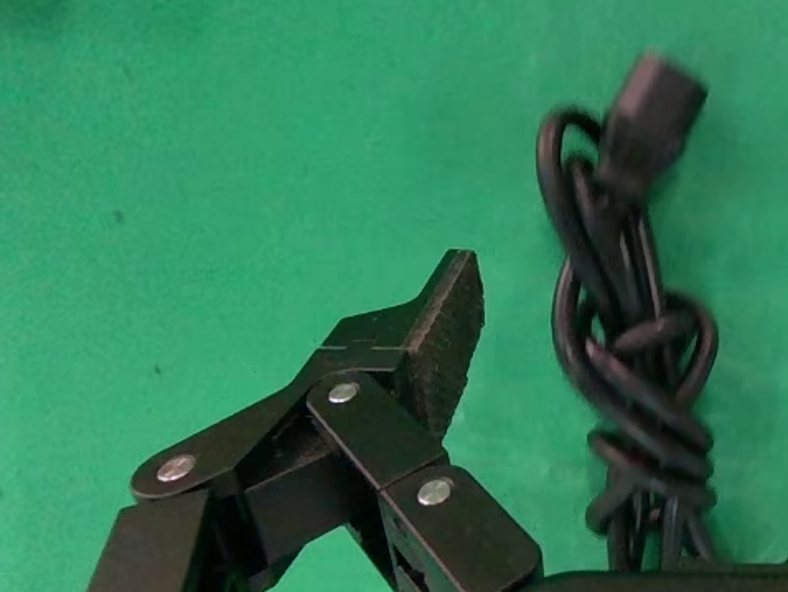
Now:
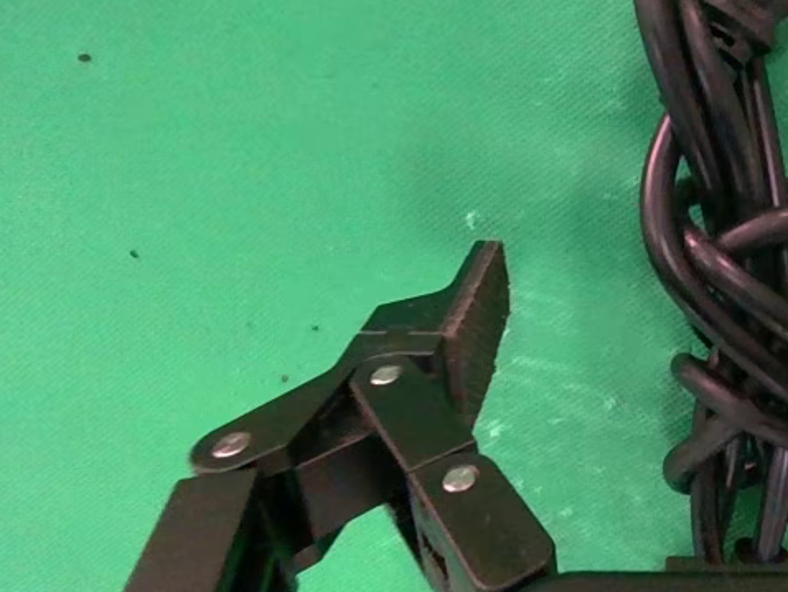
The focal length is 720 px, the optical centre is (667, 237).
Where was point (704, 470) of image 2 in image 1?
[616, 518]
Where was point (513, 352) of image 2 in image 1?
[464, 426]
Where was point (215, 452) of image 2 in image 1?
on the gripper
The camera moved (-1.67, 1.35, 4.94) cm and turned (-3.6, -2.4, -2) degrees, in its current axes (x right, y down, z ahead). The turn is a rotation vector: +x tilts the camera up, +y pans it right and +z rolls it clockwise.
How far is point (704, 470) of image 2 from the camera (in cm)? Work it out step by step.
In image 1: (616, 518)
Lens distortion: small
With the camera's turn undone = (616, 518) rotated by (3.6, 2.4, 2) degrees = (638, 465)
Shift in x = 638 - 704 = -66 px
Pixels from centre = 638 - 667 = -29 px
Depth = (focal length * move right - pixels from centre * move ahead) / shift = (720 * (-1.67) - (-29) * 4.94) / (-66) = (-1202.4 - (-143.26)) / (-66) = -1059.14 / (-66) = 16.0 cm
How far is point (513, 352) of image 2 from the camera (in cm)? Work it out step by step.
In image 1: (464, 426)
Lens distortion: small
With the camera's turn undone = (464, 426) rotated by (3.6, 2.4, 2) degrees = (493, 370)
Shift in x = 493 - 513 = -20 px
Pixels from centre = 493 - 667 = -174 px
Depth = (focal length * move right - pixels from centre * move ahead) / shift = (720 * (-1.67) - (-174) * 4.94) / (-20) = (-1202.4 - (-859.56)) / (-20) = -342.84 / (-20) = 17.1 cm
